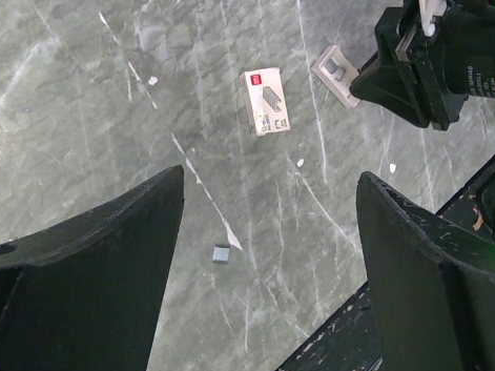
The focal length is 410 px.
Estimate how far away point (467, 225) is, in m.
0.46
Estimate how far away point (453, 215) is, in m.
0.45
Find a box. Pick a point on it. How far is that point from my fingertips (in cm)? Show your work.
Where the fingertips would meet: pixel (269, 177), depth: about 14.9 cm
Box: pixel (262, 84), depth: about 33.5 cm
Ahead = object depth - fingertip depth = 33.5 - 14.9 = 18.6 cm
Right of the fingertips: about -1.3 cm
Down from the fingertips: about -5.4 cm
Total distance = sqrt(ahead^2 + right^2 + down^2) = sqrt(18.6^2 + (-1.3)^2 + (-5.4)^2) = 19.4 cm
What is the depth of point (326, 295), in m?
0.37
